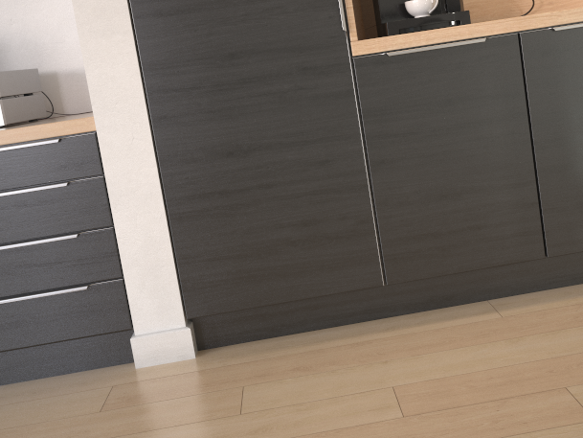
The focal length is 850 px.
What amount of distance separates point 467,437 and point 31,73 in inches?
74.2

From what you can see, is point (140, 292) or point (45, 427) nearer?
point (45, 427)

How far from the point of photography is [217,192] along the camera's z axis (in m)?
2.50

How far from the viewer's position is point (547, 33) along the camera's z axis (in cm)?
243

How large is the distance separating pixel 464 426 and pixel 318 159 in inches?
37.6

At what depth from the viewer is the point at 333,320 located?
2631 millimetres

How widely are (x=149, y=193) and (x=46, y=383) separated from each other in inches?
25.2

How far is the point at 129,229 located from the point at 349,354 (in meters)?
0.73

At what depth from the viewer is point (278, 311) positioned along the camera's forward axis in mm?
2622

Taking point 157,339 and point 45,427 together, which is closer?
point 45,427

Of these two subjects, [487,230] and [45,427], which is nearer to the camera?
[45,427]

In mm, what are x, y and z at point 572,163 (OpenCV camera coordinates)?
(849, -166, 2505)

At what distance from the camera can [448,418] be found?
1.88 m

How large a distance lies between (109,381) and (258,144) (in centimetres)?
80

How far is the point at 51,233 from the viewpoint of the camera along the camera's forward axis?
2516 millimetres

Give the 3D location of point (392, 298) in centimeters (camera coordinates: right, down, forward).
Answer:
(31, 24, 262)

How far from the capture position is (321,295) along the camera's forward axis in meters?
2.56

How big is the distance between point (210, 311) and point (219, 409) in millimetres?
458

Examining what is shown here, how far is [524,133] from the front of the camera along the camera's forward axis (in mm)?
2486

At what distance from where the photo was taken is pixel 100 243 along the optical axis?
2526 millimetres

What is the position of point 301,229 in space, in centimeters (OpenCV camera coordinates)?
(3, 3, 253)
